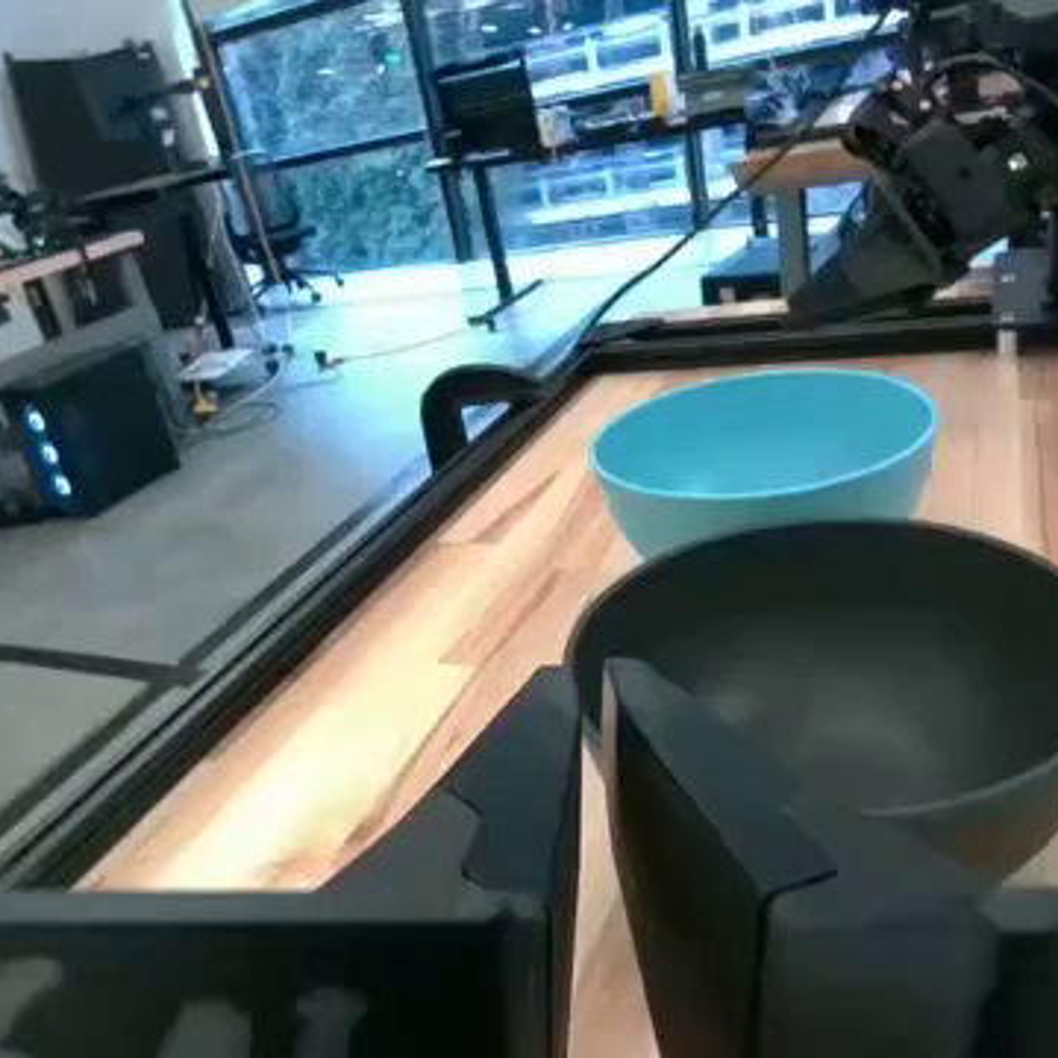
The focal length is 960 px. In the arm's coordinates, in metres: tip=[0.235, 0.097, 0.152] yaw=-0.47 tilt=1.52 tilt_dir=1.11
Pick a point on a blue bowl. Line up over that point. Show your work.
Blue bowl: at (742, 454)
Going straight down, the gripper lands: below the image
Error right in the image ≈ 0.096 m
Error up in the image ≈ 0.370 m
Image right, in the arm's axes = (cos(yaw), sin(yaw)) = (cos(-0.47), sin(-0.47)) = (0.892, -0.453)
Image up, in the arm's axes = (-sin(yaw), cos(yaw)) = (0.453, 0.892)
Move = error right · image right + error up · image up = 0.096 · (0.892, -0.453) + 0.370 · (0.453, 0.892) = (0.253, 0.287) m
New position = tip + move = (0.235, 0.097) + (0.253, 0.287) = (0.488, 0.384) m
Length of the move = √(0.253² + 0.287²) = 0.383 m
Lined up before the move (within 0.02 m)? 0.383 ≥ 0.02, so no
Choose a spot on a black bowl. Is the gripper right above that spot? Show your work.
Black bowl: at (906, 650)
Going straight down, the gripper lands: below the image
Error right in the image ≈ 0.107 m
Error up in the image ≈ 0.186 m
Image right, in the arm's axes = (cos(yaw), sin(yaw)) = (cos(-0.47), sin(-0.47)) = (0.892, -0.453)
Image up, in the arm's axes = (-sin(yaw), cos(yaw)) = (0.453, 0.892)
Move = error right · image right + error up · image up = 0.107 · (0.892, -0.453) + 0.186 · (0.453, 0.892) = (0.180, 0.117) m
New position = tip + move = (0.235, 0.097) + (0.180, 0.117) = (0.415, 0.214) m
Length of the move = √(0.180² + 0.117²) = 0.215 m
Lined up (within 0.02 m)? 0.215 ≥ 0.02, so no
